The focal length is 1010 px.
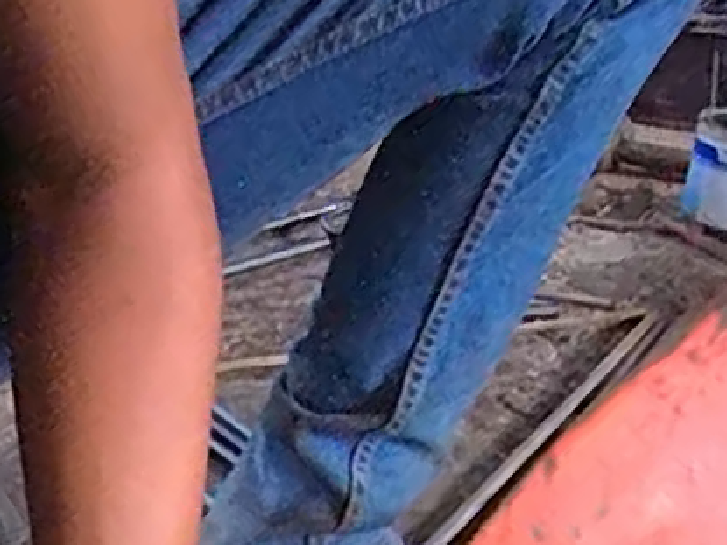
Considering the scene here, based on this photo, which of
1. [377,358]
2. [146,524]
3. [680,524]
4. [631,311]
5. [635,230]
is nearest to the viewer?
[680,524]

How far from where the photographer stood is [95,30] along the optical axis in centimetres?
31.7

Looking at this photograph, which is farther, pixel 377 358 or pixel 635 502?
pixel 377 358

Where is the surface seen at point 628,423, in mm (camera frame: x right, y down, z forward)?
(27, 16, 103)

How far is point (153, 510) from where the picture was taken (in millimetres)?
347

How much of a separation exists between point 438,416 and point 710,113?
0.826 metres

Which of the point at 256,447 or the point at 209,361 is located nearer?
the point at 209,361

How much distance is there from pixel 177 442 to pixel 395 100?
0.664ft

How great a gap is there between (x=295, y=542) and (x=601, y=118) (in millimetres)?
282

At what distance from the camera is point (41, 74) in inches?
12.42

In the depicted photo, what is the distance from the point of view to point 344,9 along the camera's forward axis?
45.5 centimetres

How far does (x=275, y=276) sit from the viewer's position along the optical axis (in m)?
0.581

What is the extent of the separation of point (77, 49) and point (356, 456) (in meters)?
0.304

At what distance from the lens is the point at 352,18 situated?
1.493ft

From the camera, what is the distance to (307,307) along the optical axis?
571mm

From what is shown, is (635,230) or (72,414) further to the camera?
(635,230)

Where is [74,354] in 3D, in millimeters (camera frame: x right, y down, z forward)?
(-98, 28, 344)

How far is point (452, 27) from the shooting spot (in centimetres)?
47.0

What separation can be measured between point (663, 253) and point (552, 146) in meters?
0.718

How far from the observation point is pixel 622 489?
10.4 cm

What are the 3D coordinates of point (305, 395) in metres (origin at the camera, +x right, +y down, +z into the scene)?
(-0.032, 0.068, 0.564)

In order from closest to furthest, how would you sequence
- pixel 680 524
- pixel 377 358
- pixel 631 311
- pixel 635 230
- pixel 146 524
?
pixel 680 524, pixel 146 524, pixel 377 358, pixel 631 311, pixel 635 230
